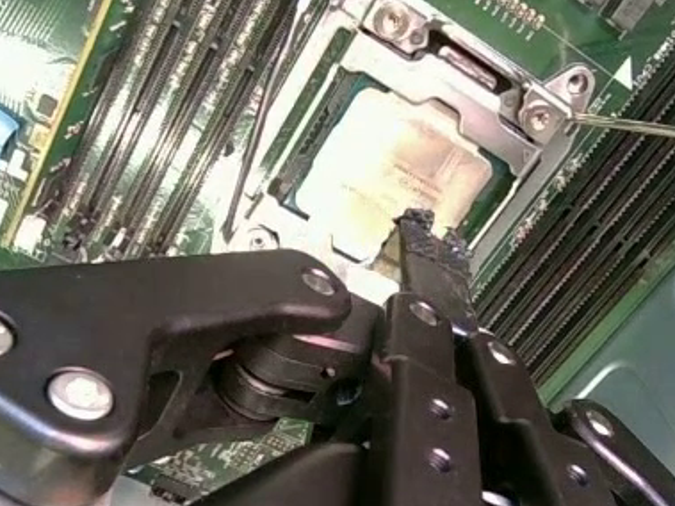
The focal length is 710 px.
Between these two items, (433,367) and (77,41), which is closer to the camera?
(433,367)

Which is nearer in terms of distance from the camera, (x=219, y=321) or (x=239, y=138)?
(x=219, y=321)

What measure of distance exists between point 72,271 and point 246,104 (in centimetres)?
10.9

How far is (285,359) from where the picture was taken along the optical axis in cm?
10.7

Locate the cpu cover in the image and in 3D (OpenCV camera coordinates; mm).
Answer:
(465, 70), at (33, -46, 183)

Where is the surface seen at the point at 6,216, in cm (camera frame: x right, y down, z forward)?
(-9.4, -1.0, 20.5)

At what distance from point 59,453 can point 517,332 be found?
176 millimetres

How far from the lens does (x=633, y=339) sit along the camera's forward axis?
0.706 feet

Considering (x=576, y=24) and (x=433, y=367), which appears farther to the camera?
(x=576, y=24)

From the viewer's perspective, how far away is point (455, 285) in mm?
144

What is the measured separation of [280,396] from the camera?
4.27 inches

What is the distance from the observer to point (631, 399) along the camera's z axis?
20.4 cm

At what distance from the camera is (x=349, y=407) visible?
11.1 cm

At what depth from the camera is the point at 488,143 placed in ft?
0.618

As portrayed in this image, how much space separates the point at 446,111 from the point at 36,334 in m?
0.134

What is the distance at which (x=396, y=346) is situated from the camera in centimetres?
10.5

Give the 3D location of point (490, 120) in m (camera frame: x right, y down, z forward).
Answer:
(0.040, -0.034, 0.186)

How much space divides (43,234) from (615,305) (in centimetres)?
16.8
